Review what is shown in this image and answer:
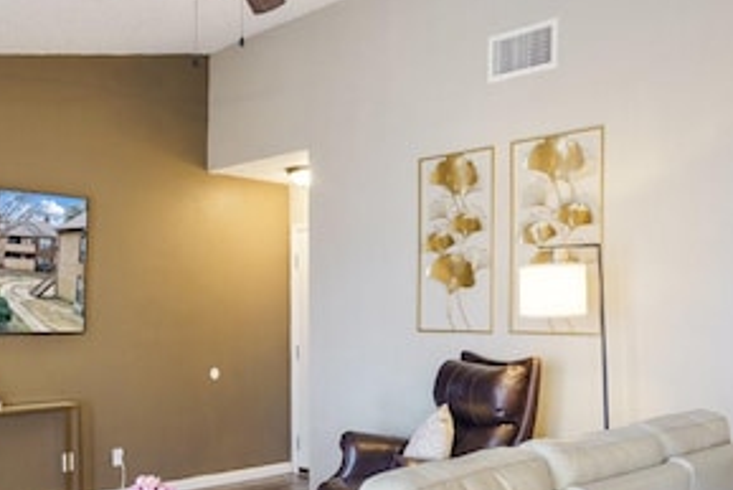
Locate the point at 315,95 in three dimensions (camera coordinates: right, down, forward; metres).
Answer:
(-0.34, -0.93, 5.39)

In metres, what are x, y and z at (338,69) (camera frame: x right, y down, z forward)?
(-0.19, -1.06, 5.26)

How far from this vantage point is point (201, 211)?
19.6 ft

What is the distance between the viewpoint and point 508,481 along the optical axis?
1.71 m

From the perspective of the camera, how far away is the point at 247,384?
620 cm

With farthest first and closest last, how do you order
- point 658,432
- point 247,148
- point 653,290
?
point 247,148 > point 653,290 > point 658,432

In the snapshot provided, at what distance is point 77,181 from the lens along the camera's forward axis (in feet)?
17.1

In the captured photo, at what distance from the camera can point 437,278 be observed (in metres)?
4.69

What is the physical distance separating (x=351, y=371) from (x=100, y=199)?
197 centimetres

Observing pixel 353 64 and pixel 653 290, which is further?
pixel 353 64

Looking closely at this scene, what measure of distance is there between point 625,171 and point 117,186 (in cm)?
312

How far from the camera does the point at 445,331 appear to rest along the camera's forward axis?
15.3 feet

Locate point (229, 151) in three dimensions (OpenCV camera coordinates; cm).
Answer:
(-97, -65, 588)

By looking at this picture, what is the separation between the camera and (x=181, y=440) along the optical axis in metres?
5.73

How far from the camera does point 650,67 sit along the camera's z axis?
4.02 meters

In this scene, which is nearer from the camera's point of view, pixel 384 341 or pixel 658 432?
pixel 658 432

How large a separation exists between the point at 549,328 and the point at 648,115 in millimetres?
1071

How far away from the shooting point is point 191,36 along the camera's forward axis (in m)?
5.40

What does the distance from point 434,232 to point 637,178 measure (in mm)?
1109

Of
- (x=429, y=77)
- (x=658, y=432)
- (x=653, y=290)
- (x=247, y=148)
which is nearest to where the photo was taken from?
(x=658, y=432)

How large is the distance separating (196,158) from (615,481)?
4490 millimetres

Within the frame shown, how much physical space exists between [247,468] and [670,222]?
357 cm

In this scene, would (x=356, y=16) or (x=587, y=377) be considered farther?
(x=356, y=16)
